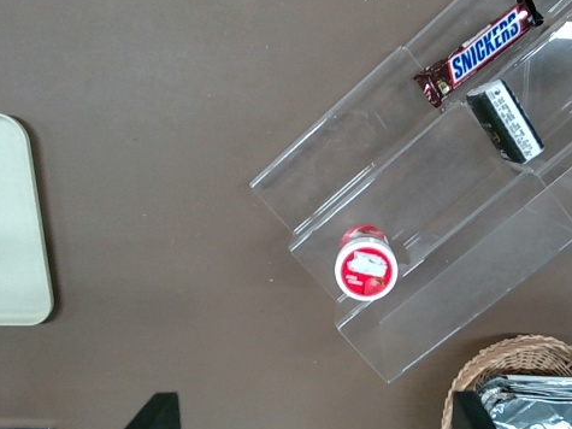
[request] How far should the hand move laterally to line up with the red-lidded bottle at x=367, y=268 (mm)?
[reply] right by 26
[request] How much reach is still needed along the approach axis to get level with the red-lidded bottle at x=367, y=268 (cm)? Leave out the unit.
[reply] 24.9
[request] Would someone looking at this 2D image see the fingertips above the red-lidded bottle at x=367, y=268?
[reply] no
